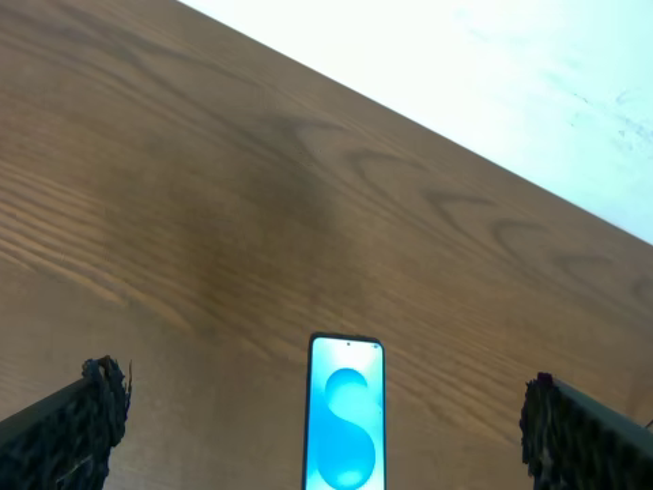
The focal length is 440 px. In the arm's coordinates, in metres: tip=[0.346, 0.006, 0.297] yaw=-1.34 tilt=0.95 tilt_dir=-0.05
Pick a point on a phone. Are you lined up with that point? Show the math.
Phone: pixel (343, 437)
Going straight down, the gripper lands at: (184, 436)
Error right in the image ~ 0.134 m
Error up in the image ~ 0.002 m
Image right, in the arm's axes = (cos(yaw), sin(yaw)) = (cos(-1.34), sin(-1.34)) = (0.229, -0.973)
Image up, in the arm's axes = (-sin(yaw), cos(yaw)) = (0.973, 0.229)
Move = error right * image right + error up * image up = 0.134 * (0.229, -0.973) + 0.002 * (0.973, 0.229) = (0.033, -0.130) m
Target = tip + move = (0.346, 0.006) + (0.033, -0.130) = (0.379, -0.124) m
Distance to move = sqrt(0.033**2 + (-0.130)**2) = 0.134 m
Lined up (within 0.02 m)? 0.134 >= 0.02, so no
